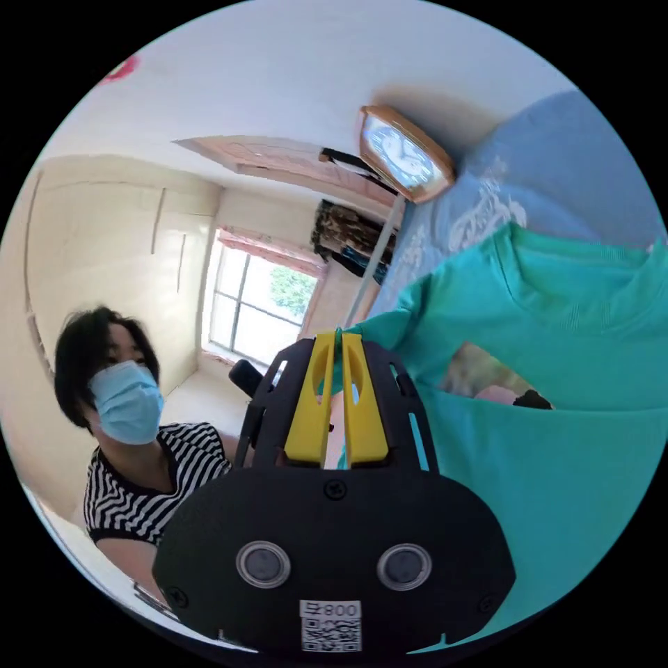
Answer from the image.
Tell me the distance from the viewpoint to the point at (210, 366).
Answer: 4.195 m.
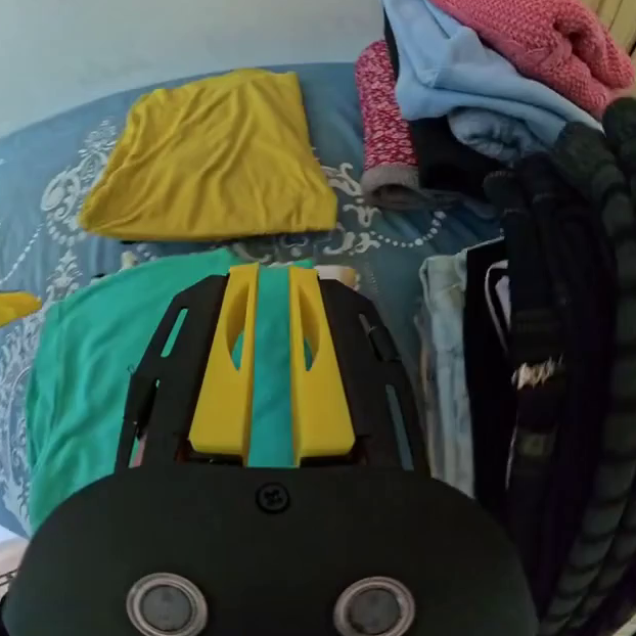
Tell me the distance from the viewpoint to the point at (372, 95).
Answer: 0.415 m.
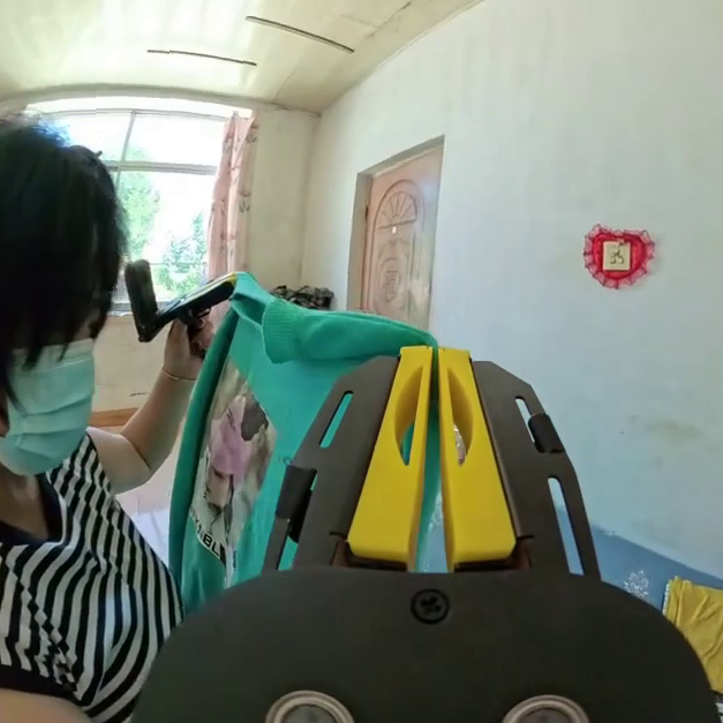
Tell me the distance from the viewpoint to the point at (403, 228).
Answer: 2.193 m.
